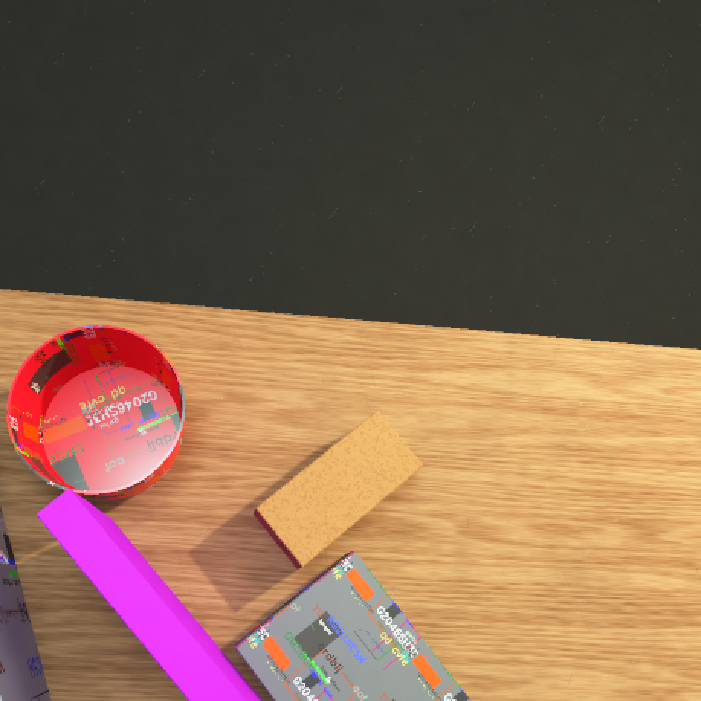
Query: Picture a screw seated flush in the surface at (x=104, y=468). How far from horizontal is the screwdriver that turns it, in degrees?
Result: 90 deg.
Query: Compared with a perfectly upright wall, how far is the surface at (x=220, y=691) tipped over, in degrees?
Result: 90 deg.
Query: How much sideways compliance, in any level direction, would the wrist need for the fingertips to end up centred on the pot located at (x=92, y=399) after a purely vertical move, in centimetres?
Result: 18.4 cm.
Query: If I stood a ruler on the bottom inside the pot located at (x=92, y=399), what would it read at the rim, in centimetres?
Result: 6.7 cm.
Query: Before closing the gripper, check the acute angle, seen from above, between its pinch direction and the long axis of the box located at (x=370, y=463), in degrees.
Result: 39 deg.
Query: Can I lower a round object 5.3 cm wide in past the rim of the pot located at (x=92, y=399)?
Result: Yep.
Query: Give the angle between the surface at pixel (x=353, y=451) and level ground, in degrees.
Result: 0 deg.
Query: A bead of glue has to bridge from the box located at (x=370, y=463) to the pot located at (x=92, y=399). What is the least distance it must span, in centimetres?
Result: 6.4 cm.
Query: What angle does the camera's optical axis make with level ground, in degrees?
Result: 70 deg.
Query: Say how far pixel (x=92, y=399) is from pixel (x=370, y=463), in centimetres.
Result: 20.5 cm.
